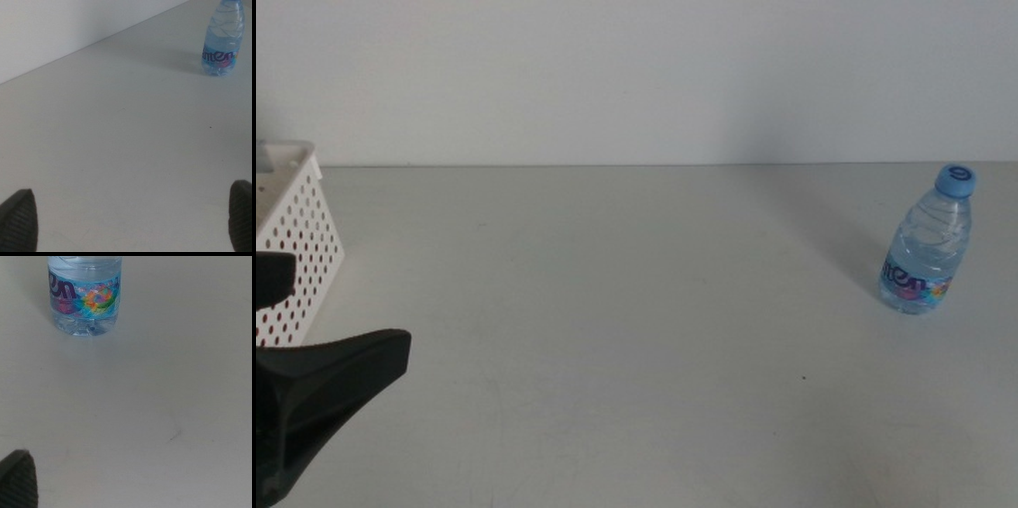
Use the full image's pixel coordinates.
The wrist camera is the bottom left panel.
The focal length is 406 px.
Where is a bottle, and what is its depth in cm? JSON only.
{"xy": [84, 279], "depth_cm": 34.0}
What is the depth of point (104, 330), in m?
0.384
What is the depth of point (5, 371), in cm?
33.3
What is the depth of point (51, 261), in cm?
34.4
